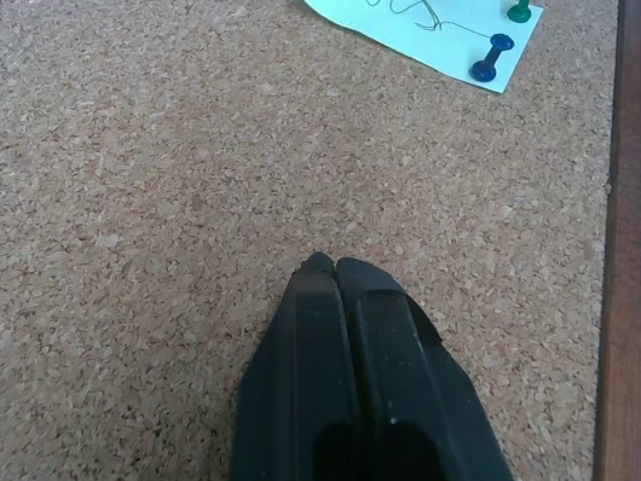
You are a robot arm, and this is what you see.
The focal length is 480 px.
does the camera sit more than 20cm from pixel 116,131 Answer: no
does the camera sit more than 5cm from pixel 634,283 Answer: yes
does the camera sit more than 30cm from pixel 189,22 Answer: no
does the camera sit more than 3cm from pixel 309,345 Answer: yes
does the camera sit more than 23cm from pixel 232,229 Answer: no
does the camera sit more than 6cm from pixel 577,267 Answer: yes
Tell me the distance from the viewpoint to pixel 439,103. Answer in centimeters. Answer: It's about 14cm away.
Pixel 189,22 from pixel 634,283, distance? Answer in centimeters. Answer: Approximately 14cm.
